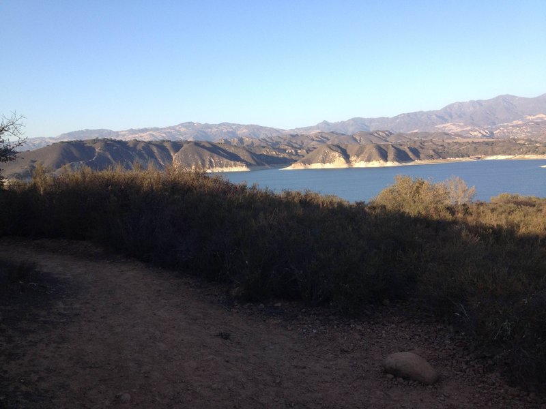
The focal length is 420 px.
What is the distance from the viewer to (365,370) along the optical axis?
176 inches

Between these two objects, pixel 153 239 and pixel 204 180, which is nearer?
pixel 153 239

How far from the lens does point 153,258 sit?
8.31 meters

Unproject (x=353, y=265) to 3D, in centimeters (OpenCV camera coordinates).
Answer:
(123, 93, 632)

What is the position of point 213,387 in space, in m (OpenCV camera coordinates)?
(-0.55, 1.72, 3.90)

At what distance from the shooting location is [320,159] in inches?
3036

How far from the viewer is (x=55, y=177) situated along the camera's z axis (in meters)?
12.5

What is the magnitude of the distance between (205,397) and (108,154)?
39.5 metres

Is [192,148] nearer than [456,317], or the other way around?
[456,317]

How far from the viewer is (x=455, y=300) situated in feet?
17.9

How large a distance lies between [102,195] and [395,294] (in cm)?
751

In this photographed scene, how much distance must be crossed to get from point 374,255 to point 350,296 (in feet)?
3.44

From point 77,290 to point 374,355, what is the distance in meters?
4.60

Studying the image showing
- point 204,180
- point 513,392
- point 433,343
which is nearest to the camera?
point 513,392

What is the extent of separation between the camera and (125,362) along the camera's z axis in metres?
4.24

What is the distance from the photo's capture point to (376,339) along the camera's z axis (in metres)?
5.27

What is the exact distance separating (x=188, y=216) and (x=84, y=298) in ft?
11.2

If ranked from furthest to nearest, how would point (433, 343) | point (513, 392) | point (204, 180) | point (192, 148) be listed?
1. point (192, 148)
2. point (204, 180)
3. point (433, 343)
4. point (513, 392)

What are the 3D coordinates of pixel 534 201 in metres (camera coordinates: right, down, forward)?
(13.34, -0.16, 21.27)

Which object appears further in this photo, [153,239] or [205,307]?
[153,239]

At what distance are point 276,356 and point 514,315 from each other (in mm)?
2569

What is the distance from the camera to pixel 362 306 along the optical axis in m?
6.06

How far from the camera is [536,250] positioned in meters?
7.12
